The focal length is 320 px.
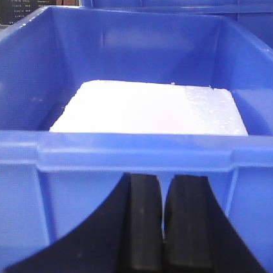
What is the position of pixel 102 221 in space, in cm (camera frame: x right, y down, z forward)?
(-0.9, 2.3, 8.8)

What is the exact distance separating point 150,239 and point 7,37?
1.245ft

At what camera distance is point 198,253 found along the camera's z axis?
7.9 cm

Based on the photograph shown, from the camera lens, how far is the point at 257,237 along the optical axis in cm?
26.3

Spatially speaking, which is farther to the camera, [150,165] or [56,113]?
[56,113]

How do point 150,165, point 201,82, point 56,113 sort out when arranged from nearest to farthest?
1. point 150,165
2. point 56,113
3. point 201,82

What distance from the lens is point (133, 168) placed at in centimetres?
19.5

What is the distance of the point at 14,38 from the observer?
1.376ft

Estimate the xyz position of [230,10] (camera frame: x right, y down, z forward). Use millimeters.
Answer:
(185, -247, 613)

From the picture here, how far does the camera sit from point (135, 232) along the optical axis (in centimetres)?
8.7

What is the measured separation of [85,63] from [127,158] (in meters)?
0.50

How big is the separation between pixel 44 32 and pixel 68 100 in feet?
0.45

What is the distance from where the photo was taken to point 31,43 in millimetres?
482

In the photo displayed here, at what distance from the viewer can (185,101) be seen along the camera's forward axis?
0.47m

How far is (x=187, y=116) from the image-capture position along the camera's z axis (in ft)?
1.42

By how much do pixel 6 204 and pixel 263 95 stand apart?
0.30 m

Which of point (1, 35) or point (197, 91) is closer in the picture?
point (1, 35)
